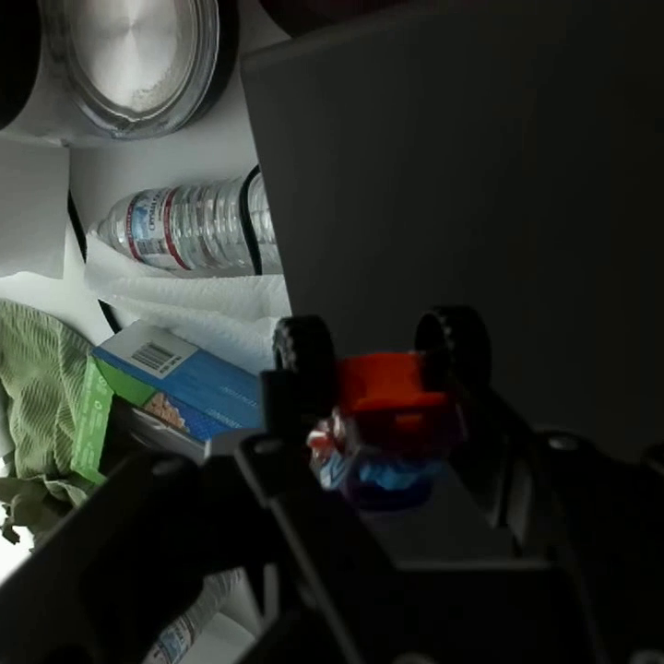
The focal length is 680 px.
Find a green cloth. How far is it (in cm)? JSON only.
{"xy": [42, 351], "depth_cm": 70.8}
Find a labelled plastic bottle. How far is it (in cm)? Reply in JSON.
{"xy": [173, 227], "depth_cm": 50.0}
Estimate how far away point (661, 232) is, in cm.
22.3
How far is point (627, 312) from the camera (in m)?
0.236
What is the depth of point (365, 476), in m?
0.153
